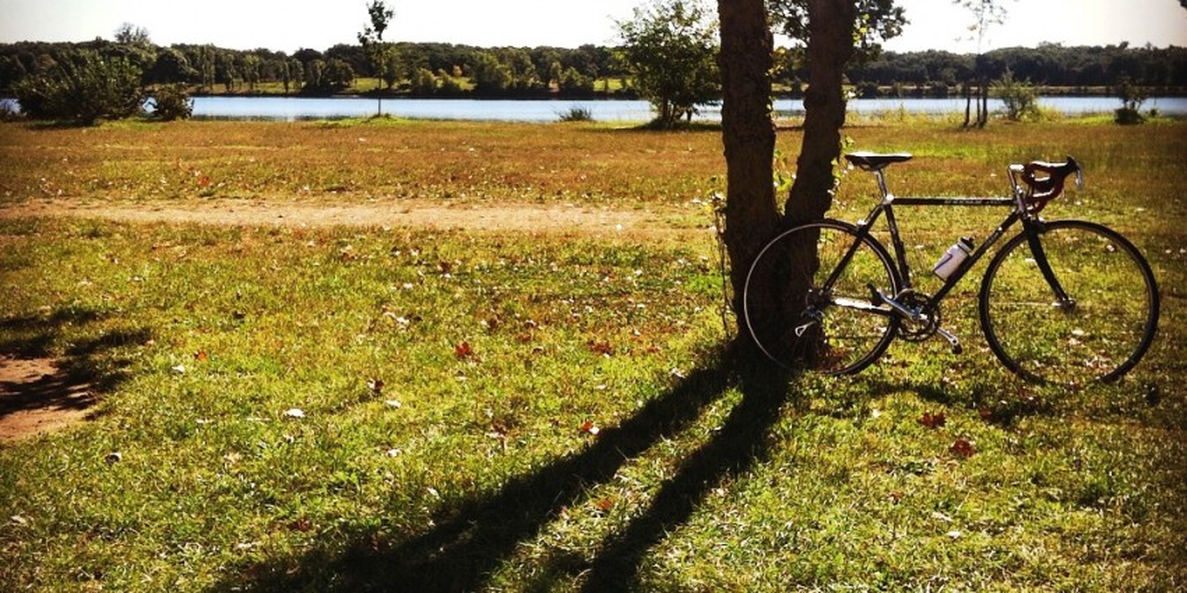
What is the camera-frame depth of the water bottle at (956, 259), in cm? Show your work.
Edges: (971, 238), (937, 277)
Actual size across the view ≈ 32.6 cm
Apparent size = √((971 - 937)² + (277 - 238)²) = 52 px
Focal length ≈ 900 px
Distance from the camera = focal length × actual size / apparent size = 900 × 32.6 / 52 = 564.2 cm
